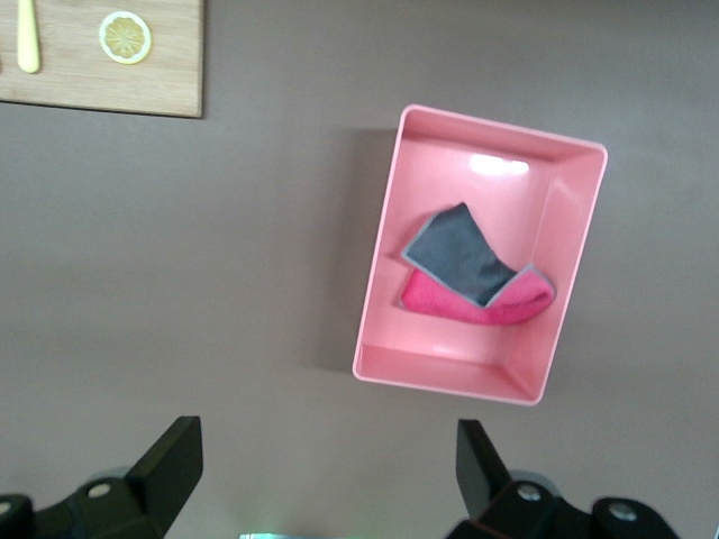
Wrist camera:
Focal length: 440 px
Not the pixel distance, the real one: how far is the point at x=208, y=472 from the point at x=569, y=254?
Somewhere around 23.1 inches.
How far does the bin at pixel x=443, y=375 lie from the point of view of this shot?
I'd estimate 22.2 inches.
The point at x=528, y=279 — depth?
That's 22.1 inches.
Tell me the distance between the camera and the cloth at pixel x=471, y=275.
Maybe 22.8 inches.
What's the camera depth reading for the point at x=55, y=174?
About 21.9 inches from the camera.
Which of the point at x=53, y=429 or the point at x=569, y=254 is the shorter distance from the camera?
Should be the point at x=569, y=254.
